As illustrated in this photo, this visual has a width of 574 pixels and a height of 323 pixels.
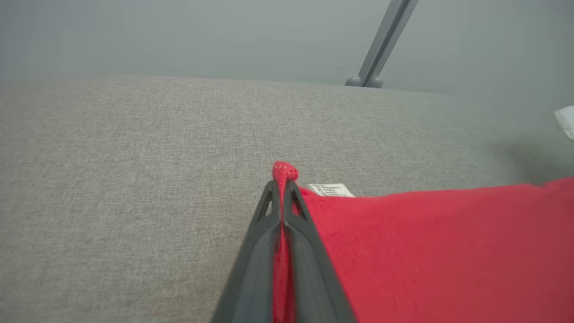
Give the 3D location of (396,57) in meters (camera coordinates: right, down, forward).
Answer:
(0.281, -0.294, 0.564)

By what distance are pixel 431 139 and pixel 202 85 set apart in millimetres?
248

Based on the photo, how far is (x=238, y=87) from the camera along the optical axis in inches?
9.53

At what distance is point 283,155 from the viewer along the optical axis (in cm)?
17.9

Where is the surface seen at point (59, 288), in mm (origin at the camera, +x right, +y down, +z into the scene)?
(-113, 58, 101)

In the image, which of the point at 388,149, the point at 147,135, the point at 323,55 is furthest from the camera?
the point at 323,55

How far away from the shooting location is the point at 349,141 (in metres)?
0.204

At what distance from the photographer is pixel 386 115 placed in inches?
9.73

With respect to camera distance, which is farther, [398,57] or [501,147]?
[398,57]

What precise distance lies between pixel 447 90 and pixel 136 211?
0.837 meters

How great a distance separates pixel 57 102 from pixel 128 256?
178mm

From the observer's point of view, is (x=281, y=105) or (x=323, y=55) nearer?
(x=281, y=105)

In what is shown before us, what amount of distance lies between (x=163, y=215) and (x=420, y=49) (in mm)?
682

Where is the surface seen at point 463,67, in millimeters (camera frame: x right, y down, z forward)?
(503, -295, 610)

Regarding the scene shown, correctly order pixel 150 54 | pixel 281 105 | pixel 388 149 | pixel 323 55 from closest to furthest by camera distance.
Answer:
pixel 388 149 → pixel 281 105 → pixel 150 54 → pixel 323 55

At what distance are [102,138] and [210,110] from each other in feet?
0.288

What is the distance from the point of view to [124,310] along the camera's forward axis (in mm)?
100

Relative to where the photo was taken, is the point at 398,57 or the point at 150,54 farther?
the point at 398,57

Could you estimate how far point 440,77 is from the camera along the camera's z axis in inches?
24.69

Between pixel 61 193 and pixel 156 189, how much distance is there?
58 mm

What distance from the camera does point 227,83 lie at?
0.801 ft

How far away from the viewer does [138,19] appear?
401 millimetres

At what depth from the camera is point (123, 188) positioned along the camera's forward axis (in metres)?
0.140
